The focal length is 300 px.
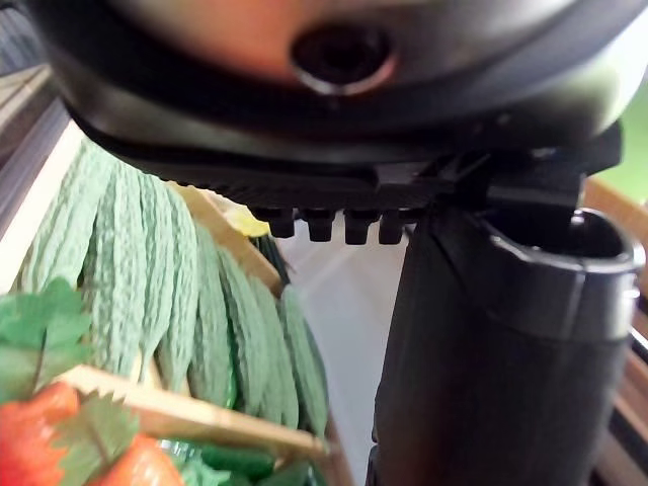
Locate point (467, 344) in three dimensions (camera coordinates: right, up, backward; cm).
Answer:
(2.1, -1.4, -4.9)

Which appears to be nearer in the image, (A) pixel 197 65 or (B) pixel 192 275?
(A) pixel 197 65

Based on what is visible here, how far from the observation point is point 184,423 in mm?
230

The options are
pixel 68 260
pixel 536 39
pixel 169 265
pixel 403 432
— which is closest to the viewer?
pixel 536 39

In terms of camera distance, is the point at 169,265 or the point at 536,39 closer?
the point at 536,39

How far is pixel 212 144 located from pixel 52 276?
207mm

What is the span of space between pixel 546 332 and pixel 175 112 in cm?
6.5

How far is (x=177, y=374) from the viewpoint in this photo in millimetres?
268

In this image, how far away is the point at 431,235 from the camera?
0.201 ft

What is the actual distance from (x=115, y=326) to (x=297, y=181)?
237mm

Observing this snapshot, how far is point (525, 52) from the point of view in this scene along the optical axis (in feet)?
0.135

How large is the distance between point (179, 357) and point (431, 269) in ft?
0.941

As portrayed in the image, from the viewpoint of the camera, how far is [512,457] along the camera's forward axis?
0.049 metres

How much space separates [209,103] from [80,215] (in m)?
0.248

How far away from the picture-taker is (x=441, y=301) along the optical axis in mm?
54

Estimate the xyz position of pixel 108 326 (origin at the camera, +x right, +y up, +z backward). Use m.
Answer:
(-0.171, -0.050, -0.225)

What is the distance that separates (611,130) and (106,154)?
1.184 feet

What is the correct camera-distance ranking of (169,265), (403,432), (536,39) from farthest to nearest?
(169,265) → (403,432) → (536,39)

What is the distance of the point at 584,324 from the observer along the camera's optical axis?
0.041m

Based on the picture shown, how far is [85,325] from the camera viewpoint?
5.76 inches

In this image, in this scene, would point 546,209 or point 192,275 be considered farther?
point 192,275

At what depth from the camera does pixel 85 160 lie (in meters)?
0.246

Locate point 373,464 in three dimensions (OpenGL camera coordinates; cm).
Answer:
(1.0, -5.6, -8.2)
